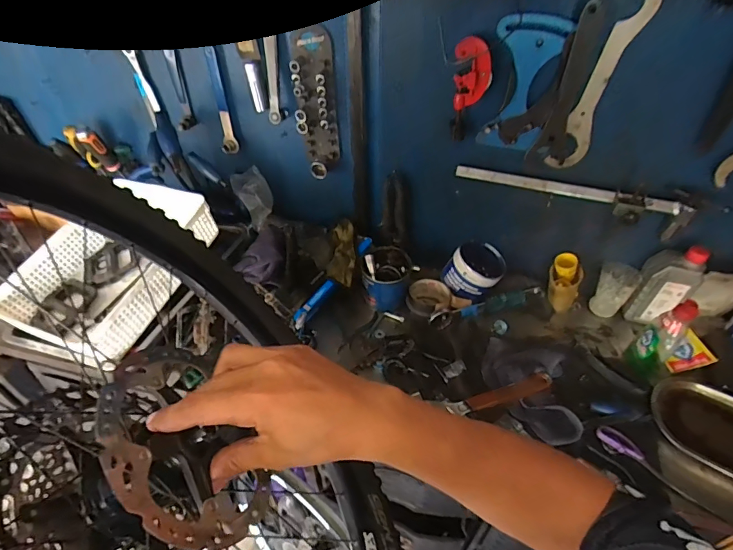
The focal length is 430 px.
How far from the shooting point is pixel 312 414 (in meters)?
0.291

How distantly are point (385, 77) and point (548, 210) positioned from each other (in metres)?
0.375

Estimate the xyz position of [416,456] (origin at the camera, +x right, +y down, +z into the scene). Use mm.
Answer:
(37, 136, 318)

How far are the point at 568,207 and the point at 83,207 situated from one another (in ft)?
2.425

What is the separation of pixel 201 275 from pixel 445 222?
489mm

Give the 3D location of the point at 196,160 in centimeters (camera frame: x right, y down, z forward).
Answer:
(-32.3, -21.9, 81.7)

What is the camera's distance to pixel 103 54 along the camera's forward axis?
811mm

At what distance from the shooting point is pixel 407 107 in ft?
2.380

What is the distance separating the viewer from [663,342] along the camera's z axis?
0.714 m

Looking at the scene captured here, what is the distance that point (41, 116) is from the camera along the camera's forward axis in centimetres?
94.9

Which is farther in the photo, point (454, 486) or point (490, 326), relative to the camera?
point (490, 326)

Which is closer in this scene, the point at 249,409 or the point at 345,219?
the point at 249,409

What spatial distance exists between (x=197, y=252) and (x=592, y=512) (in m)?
0.535

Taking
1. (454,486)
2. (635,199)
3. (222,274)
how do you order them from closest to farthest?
(454,486) → (222,274) → (635,199)

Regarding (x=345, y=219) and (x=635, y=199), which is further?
(x=345, y=219)

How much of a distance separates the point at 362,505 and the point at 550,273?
0.560 meters

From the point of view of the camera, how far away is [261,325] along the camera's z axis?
633 mm

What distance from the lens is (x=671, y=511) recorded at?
0.579m

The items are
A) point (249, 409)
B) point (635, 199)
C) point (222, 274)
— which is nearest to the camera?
point (249, 409)

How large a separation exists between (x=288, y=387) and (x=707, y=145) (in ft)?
2.359

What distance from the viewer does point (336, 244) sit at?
88.4 cm

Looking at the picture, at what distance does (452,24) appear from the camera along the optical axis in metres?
0.611

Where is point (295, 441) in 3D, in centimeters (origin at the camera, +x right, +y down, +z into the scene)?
(-4.8, 11.4, 29.0)
